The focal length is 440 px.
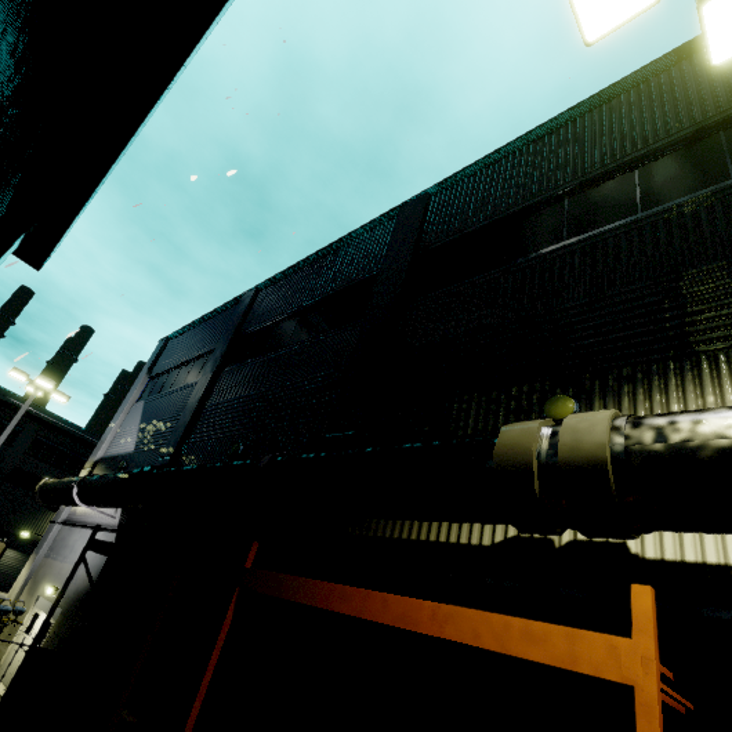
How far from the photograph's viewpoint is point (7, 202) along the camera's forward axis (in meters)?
9.26

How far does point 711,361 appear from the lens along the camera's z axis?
5.56 m

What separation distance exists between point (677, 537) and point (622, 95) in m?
9.14

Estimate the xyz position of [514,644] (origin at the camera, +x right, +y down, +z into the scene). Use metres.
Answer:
(1.08, 2.07, 3.21)

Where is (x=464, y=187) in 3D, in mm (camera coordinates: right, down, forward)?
(2447, -4506, 11887)

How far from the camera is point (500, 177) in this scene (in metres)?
11.0

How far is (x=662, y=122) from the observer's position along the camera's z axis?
28.3ft

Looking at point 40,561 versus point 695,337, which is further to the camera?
point 40,561

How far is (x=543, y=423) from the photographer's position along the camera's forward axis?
15.4 feet

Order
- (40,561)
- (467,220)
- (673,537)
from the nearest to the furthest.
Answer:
(673,537) < (467,220) < (40,561)

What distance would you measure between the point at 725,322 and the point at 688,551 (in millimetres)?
2882

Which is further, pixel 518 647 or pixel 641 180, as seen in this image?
pixel 641 180

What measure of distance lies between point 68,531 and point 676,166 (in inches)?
836

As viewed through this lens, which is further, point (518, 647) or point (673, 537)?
point (673, 537)

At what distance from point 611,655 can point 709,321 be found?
4681mm

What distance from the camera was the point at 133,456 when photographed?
16.3 metres

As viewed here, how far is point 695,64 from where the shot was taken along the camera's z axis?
355 inches

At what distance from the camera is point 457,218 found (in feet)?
36.7

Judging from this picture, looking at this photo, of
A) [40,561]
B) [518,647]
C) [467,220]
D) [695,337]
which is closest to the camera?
[518,647]

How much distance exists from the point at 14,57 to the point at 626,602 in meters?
8.52

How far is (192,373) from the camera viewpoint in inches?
698

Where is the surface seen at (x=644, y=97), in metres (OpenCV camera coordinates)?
(5.32, -5.14, 9.38)

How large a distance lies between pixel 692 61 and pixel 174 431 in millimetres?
15753
